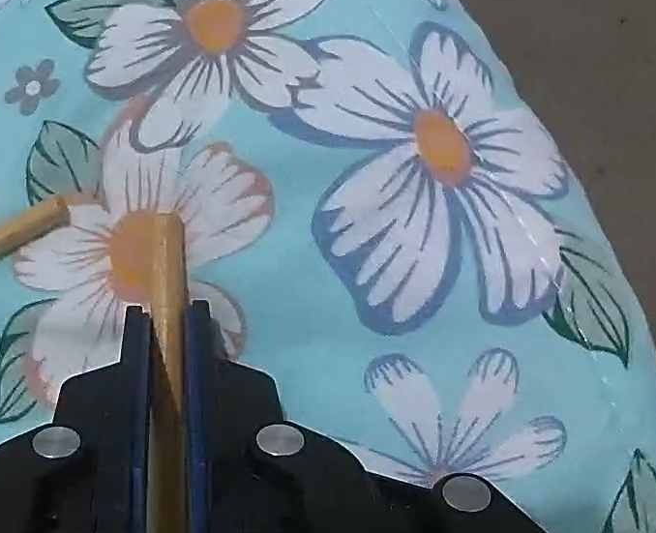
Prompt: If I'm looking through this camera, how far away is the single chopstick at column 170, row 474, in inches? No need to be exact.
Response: ~4 inches.

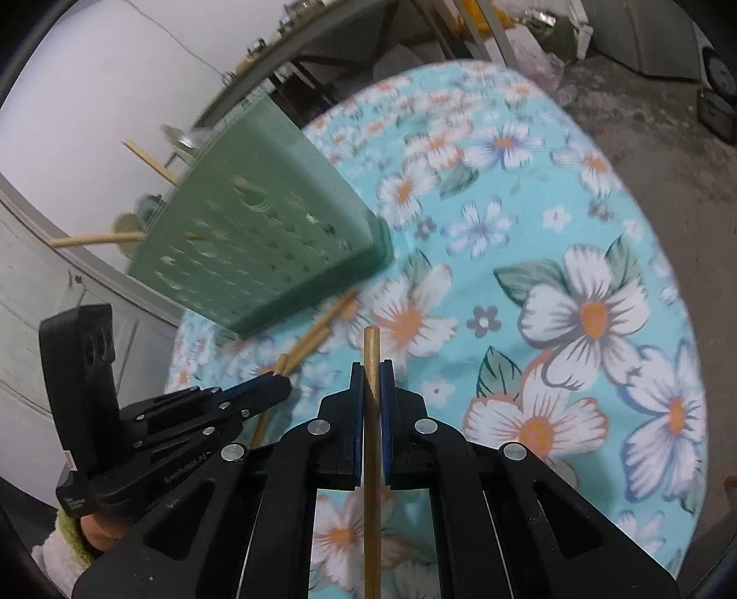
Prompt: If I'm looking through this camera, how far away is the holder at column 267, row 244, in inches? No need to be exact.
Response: ~7 inches.

